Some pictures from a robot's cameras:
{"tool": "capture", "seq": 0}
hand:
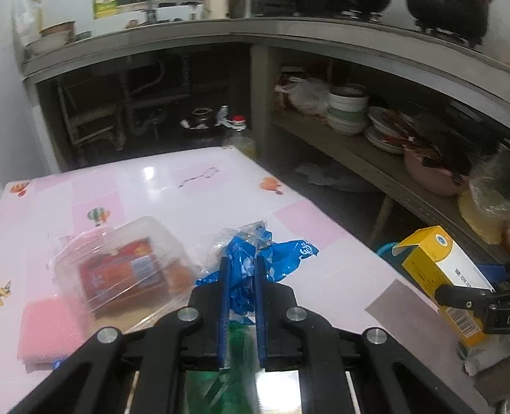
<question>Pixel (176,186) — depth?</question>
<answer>445 millimetres</answer>
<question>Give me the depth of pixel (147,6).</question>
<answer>1145 millimetres</answer>
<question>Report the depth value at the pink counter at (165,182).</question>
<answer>455 millimetres</answer>
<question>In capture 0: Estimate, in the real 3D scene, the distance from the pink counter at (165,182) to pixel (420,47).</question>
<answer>596 millimetres</answer>
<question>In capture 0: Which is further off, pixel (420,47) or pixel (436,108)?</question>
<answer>Pixel (436,108)</answer>
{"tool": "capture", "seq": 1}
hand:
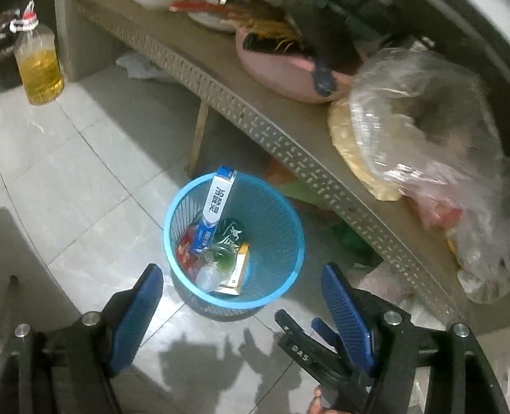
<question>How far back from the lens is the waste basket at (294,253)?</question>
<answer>473 millimetres</answer>
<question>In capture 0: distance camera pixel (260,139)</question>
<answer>1200 millimetres</answer>
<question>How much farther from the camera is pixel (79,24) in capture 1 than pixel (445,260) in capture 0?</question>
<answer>366 millimetres</answer>
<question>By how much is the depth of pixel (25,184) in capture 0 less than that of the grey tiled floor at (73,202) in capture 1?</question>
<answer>138 millimetres</answer>
